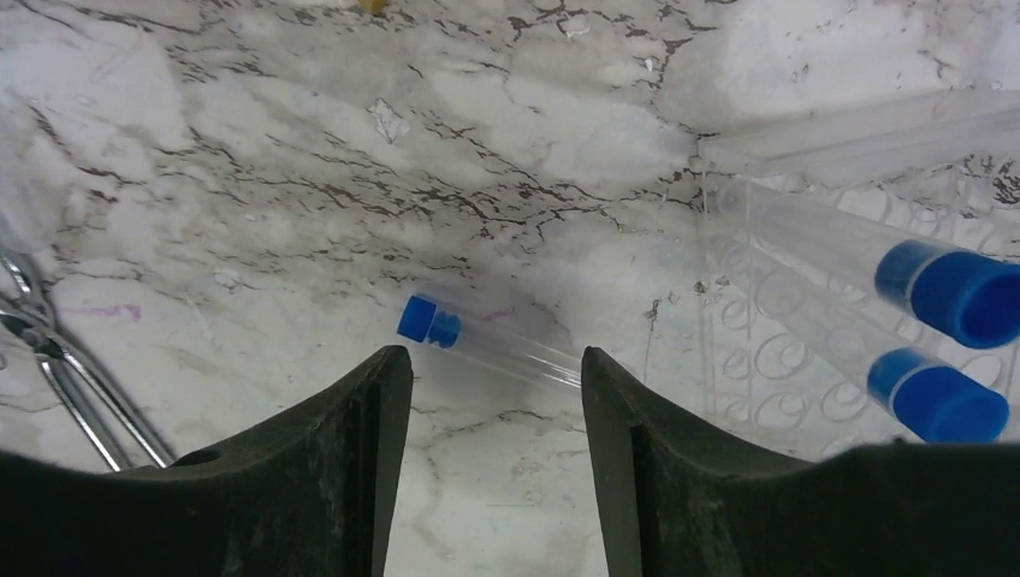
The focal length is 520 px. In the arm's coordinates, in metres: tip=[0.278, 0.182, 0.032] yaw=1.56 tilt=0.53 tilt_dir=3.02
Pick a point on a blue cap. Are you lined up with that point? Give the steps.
Blue cap: pixel (954, 411)
Going straight down, the gripper lands at: (493, 329)
Offset right in the image ≈ 0.073 m
Offset up in the image ≈ 0.021 m, ignoring height (the point only appears below the landing spot because of the viewpoint)
Image right, in the arm's axes = (cos(yaw), sin(yaw)) = (cos(1.56), sin(1.56)) = (0.011, 1.000)
Image up, in the arm's axes = (-sin(yaw), cos(yaw)) = (-1.000, 0.011)
Move = offset right × image right + offset up × image up = 0.073 × (0.011, 1.000) + 0.021 × (-1.000, 0.011) = (-0.020, 0.073) m
Goal = tip + move = (0.278, 0.182) + (-0.020, 0.073) = (0.258, 0.255) m
Length of the move = √((-0.020)² + 0.073²) = 0.076 m
Lined up (within 0.02 m)? 0.076 ≥ 0.02, so no
